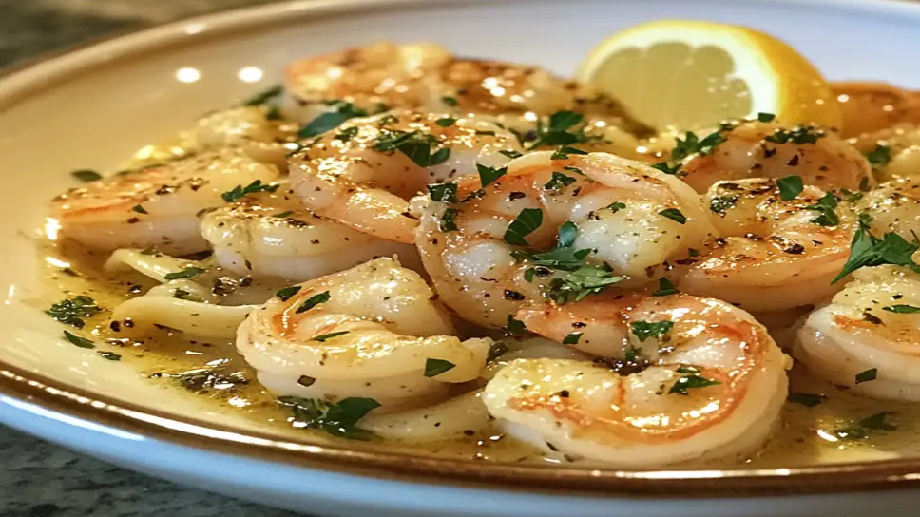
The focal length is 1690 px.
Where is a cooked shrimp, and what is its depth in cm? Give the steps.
Pixel: (662, 390)
Opposite edges: (485, 388), (786, 376)
Size in pixels = sqrt((786 - 485)**2 + (388 - 376)**2) = 301 px
Real size ~ 5.0 cm
Distance = focal length * real size / size in pixels = 1690 * 5.0 / 301 = 28.1 cm
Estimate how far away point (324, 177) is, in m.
0.33
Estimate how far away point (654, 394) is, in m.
0.28
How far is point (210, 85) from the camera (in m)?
0.42
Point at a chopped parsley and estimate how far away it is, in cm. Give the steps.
Pixel: (331, 415)
Opposite edges: (277, 401), (378, 405)
Size in pixels = sqrt((378 - 277)**2 + (405 - 401)**2) = 101 px
Real size ~ 1.7 cm
Distance = focal length * real size / size in pixels = 1690 * 1.7 / 101 = 28.4 cm
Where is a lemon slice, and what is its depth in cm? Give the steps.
Pixel: (708, 77)
Opposite edges: (583, 63), (833, 95)
Size in pixels = sqrt((833 - 583)**2 + (95 - 63)**2) = 252 px
Real size ~ 6.0 cm
Distance = focal length * real size / size in pixels = 1690 * 6.0 / 252 = 40.2 cm
